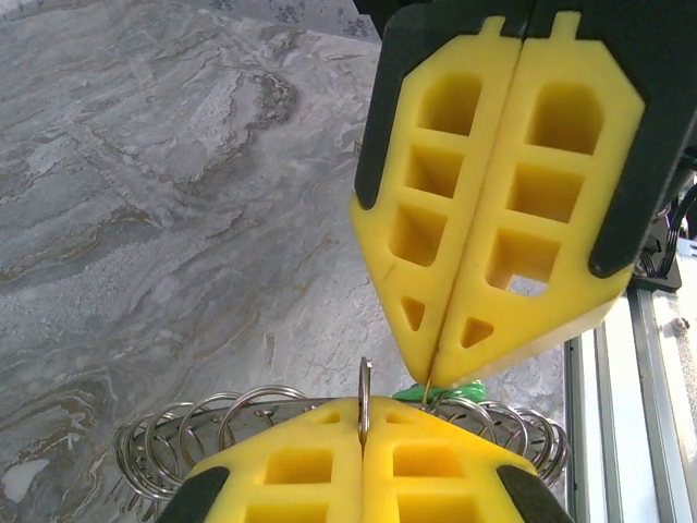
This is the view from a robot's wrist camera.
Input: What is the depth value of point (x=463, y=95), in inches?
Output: 3.0
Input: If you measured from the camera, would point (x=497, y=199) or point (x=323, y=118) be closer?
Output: point (x=497, y=199)
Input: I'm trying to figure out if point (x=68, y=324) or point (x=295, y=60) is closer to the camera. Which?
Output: point (x=68, y=324)
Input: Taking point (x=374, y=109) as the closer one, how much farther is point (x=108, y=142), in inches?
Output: 12.9
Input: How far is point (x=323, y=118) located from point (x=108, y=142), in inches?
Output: 8.5
